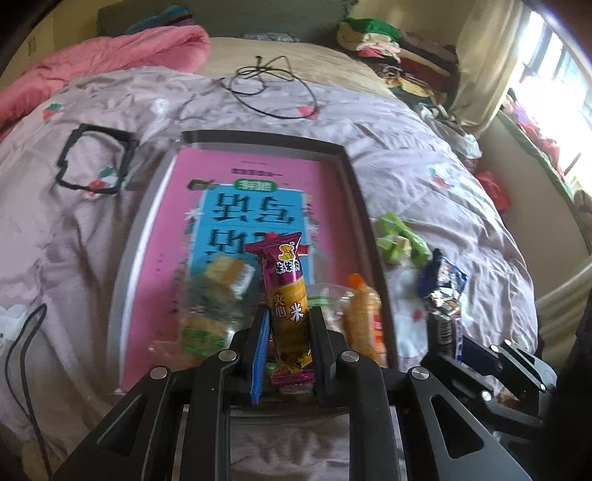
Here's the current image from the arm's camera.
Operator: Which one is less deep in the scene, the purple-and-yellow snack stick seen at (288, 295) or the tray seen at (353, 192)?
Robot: The purple-and-yellow snack stick
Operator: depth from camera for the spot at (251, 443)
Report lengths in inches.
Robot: Roughly 5.4 inches
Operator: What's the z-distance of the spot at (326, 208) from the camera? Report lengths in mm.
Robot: Roughly 254 millimetres
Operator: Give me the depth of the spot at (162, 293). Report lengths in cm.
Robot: Roughly 17.3 centimetres
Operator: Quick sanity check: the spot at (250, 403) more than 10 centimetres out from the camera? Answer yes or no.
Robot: No
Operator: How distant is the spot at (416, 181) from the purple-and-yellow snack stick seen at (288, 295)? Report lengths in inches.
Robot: Roughly 12.9 inches
